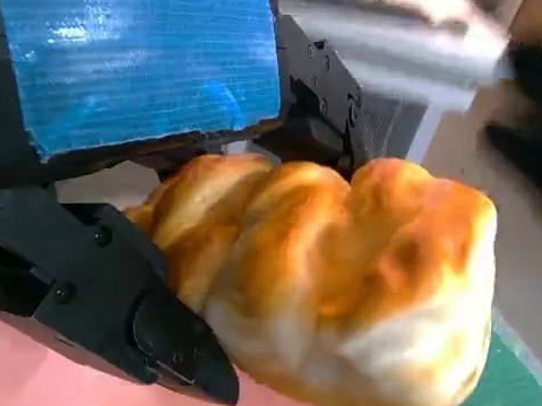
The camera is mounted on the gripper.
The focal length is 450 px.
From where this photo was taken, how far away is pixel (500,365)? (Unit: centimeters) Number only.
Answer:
33.8
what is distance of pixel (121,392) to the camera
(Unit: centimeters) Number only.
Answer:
25.9
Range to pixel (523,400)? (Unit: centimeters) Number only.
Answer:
31.6
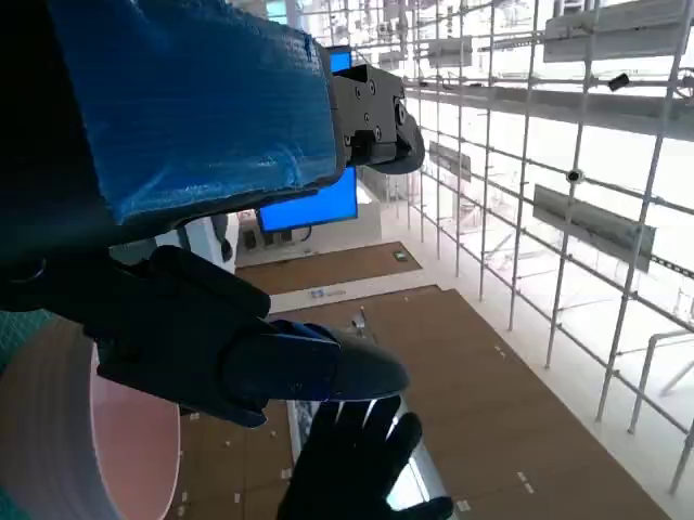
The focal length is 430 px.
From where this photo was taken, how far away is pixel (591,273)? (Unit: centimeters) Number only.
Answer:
284.7
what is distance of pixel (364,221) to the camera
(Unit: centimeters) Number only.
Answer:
476.6
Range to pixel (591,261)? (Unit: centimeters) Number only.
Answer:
285.6
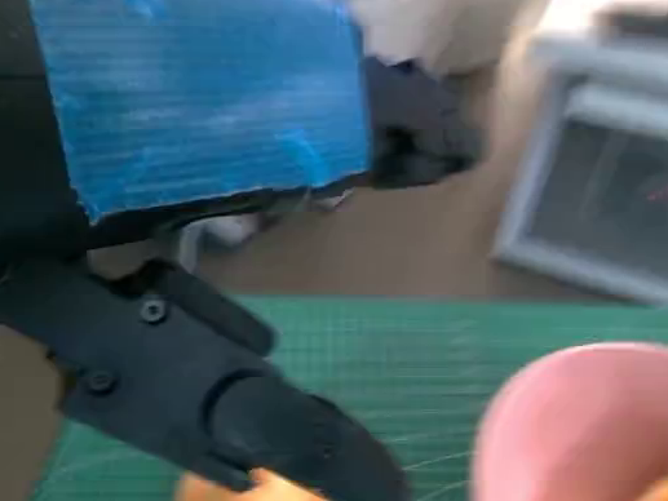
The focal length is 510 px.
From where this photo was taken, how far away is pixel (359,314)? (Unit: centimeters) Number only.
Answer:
39.8
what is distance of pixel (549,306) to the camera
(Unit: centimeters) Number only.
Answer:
41.4
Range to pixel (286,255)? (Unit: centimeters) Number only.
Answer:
146.7
